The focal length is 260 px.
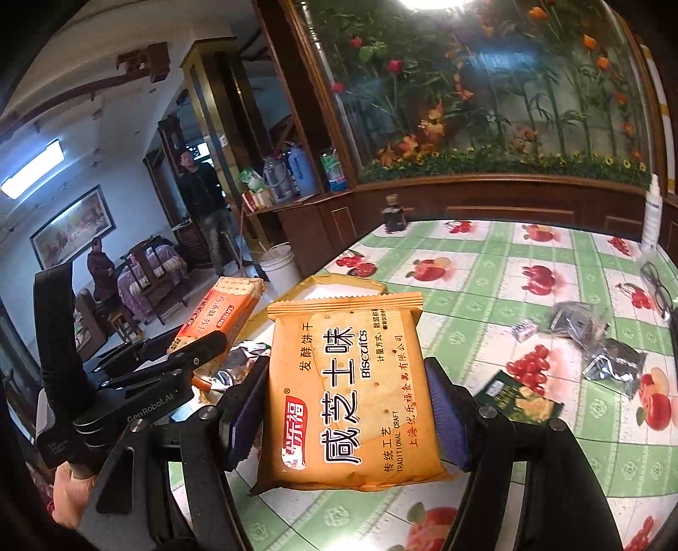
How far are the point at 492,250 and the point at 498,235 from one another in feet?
0.250

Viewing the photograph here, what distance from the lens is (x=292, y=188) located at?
5.687ft

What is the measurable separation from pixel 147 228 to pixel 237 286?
5.200 metres

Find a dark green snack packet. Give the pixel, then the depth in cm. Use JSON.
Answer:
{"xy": [519, 401], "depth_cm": 20.0}

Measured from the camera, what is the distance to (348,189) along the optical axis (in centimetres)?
151.7

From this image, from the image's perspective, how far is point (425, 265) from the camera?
1.598 ft

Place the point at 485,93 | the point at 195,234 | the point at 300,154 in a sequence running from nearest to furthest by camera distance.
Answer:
1. the point at 485,93
2. the point at 300,154
3. the point at 195,234

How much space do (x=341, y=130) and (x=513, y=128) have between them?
962mm

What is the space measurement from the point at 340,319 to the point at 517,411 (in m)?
0.211

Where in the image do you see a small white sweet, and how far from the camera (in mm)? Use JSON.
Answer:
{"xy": [523, 329], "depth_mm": 264}

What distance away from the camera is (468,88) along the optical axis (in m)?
0.832

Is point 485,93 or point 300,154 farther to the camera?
point 300,154

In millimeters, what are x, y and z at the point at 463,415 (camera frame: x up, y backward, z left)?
(-40, -72, -39)

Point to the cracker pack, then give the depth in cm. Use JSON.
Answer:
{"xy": [220, 314], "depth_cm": 21.2}

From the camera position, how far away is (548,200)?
86.9 centimetres

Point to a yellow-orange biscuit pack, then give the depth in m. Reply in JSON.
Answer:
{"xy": [348, 394], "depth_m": 0.096}

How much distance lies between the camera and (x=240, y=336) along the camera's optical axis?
0.423 meters

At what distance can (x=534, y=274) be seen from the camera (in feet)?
1.172

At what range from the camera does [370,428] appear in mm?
87

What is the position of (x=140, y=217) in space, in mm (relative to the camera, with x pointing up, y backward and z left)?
(1399, -3628, 3871)
